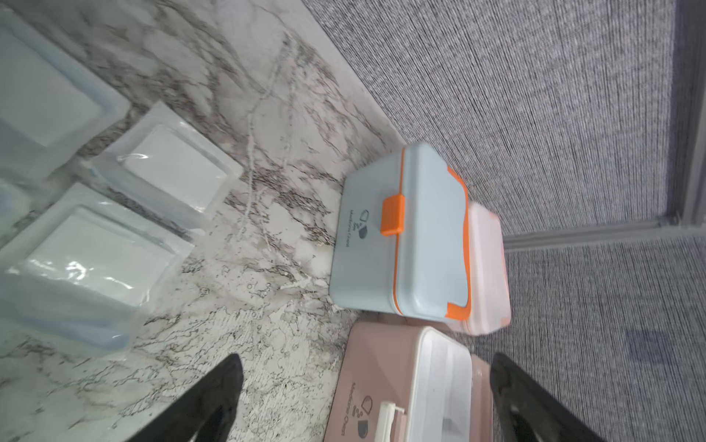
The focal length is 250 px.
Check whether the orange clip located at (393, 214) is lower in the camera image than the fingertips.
No.
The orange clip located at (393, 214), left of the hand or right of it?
The orange clip located at (393, 214)? right.
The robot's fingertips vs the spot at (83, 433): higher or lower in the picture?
In the picture, the robot's fingertips appear higher than the spot at (83, 433).
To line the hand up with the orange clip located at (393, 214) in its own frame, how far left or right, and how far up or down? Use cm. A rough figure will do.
It's 4 centimetres right and 4 centimetres down.
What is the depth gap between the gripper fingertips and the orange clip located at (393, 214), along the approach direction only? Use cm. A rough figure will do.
Roughly 21 centimetres.
